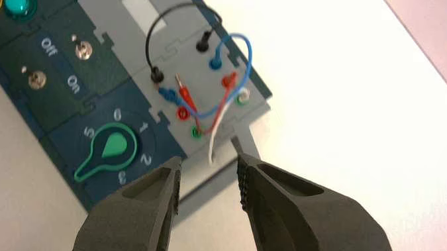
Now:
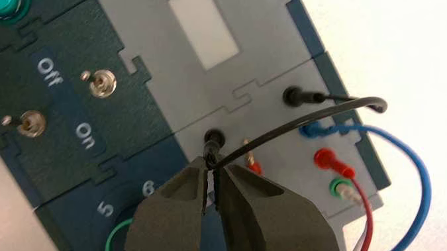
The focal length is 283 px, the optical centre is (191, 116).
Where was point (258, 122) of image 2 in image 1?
[183, 64]
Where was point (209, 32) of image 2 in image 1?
[147, 15]
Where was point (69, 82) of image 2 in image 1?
[61, 52]
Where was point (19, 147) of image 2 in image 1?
[28, 97]
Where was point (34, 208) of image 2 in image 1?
[38, 139]
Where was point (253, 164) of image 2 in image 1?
[182, 88]
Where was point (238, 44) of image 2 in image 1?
[164, 20]
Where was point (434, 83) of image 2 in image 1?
[306, 51]
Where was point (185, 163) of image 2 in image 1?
[141, 95]
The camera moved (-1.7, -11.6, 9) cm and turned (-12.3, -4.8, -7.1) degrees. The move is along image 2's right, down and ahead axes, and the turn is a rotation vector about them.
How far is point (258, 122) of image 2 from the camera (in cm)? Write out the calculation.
In image 1: (183, 64)
Lens distortion: small
Corrected for the turn = (183, 64) rotated by (12.3, 4.8, 7.1) degrees = (218, -2)
Shift in y = -2 - 122 = -124 px
Pixels from centre = -2 - 116 = -118 px
Depth = (focal length × move down - pixels from centre × move ahead) / shift = (283 × (-11.6) - (-118) × 9) / (-124) = (-3282.8 - (-1062)) / (-124) = -2220.8 / (-124) = 17.9 cm
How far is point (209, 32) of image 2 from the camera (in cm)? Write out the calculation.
In image 1: (147, 15)
Lens distortion: small
Corrected for the turn = (147, 15) rotated by (12.3, 4.8, 7.1) degrees = (186, -63)
Shift in y = -63 - 32 = -95 px
Pixels from centre = -63 - 116 = -179 px
Depth = (focal length × move down - pixels from centre × move ahead) / shift = (283 × (-11.6) - (-179) × 9) / (-95) = (-3282.8 - (-1611)) / (-95) = -1671.8 / (-95) = 17.6 cm
